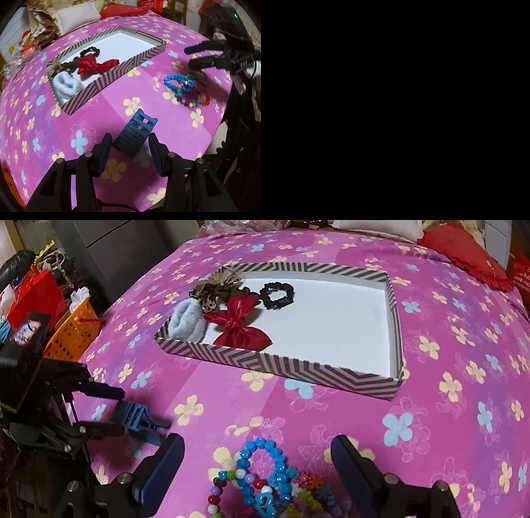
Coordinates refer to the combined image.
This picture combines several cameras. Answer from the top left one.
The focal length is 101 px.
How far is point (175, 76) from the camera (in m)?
0.211
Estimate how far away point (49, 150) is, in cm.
14.5
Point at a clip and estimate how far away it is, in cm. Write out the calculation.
Location: (134, 136)
Edges: (122, 151), (147, 115)
Apparent size = √((147 − 122)² + (151 − 115)²) = 44 px
True size ≈ 5.5 cm
Distance = focal length × true size / apparent size = 101 × 5.5 / 44 = 12.6 cm
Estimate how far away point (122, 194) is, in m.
0.119
